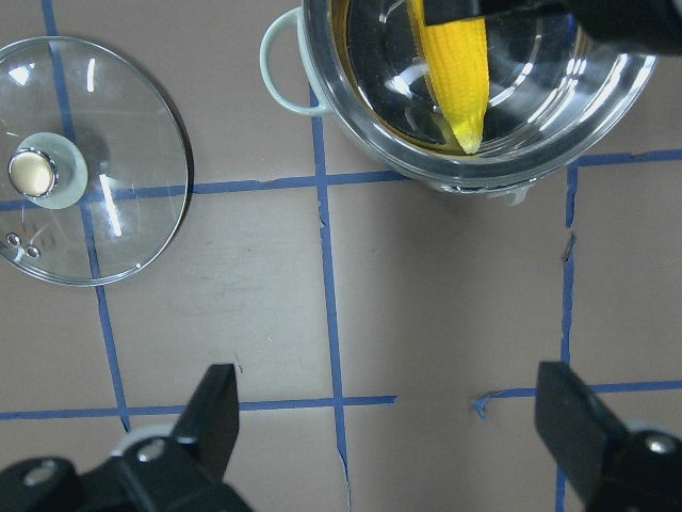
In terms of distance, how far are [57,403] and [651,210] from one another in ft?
2.160

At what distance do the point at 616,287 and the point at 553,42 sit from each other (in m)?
0.250

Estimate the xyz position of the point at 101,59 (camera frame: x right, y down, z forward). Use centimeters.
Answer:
(-23.3, -18.3, 46.6)

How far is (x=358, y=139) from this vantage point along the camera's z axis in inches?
13.89

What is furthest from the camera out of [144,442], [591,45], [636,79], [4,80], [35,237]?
[35,237]

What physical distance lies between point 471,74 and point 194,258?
317 millimetres

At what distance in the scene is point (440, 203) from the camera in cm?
48.9

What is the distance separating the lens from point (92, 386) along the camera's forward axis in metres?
0.547

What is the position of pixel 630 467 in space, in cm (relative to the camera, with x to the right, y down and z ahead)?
(5.2, 4.0, 9.3)

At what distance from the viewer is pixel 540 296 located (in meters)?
0.508

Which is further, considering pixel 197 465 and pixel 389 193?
pixel 389 193

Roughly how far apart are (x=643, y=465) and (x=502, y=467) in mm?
516

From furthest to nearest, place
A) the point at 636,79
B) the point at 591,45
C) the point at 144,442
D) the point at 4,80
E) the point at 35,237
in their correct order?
1. the point at 35,237
2. the point at 4,80
3. the point at 591,45
4. the point at 636,79
5. the point at 144,442

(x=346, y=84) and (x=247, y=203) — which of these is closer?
(x=346, y=84)

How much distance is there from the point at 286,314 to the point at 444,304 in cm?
16.5

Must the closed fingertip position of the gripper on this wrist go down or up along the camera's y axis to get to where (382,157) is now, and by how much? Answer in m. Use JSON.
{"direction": "up", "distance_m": 0.108}

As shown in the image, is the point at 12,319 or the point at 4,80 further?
the point at 12,319

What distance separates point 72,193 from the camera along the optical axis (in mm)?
461

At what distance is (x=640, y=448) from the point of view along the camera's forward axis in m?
0.099

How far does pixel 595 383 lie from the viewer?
52.8 cm

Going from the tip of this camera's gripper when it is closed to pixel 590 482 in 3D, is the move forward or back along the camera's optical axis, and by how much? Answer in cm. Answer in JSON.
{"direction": "back", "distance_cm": 4.8}

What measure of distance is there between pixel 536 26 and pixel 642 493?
41.6cm

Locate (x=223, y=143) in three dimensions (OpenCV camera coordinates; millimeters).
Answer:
(-123, -107, 482)

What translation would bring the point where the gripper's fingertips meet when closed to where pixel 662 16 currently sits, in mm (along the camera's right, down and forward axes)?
(94, -119, 8)

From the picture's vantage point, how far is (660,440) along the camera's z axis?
10.0 cm

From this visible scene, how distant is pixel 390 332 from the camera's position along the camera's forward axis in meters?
0.522

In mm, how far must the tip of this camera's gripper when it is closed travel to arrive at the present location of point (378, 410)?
407
